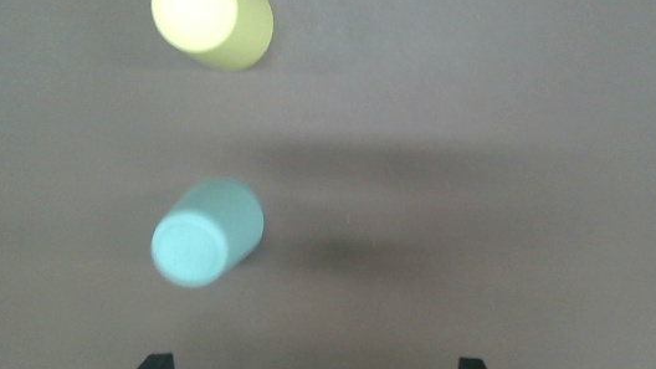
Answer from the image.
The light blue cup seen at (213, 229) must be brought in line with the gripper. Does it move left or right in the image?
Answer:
right
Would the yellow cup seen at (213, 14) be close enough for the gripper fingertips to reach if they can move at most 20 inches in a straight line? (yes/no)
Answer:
Yes
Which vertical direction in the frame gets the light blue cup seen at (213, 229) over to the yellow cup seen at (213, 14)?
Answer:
up
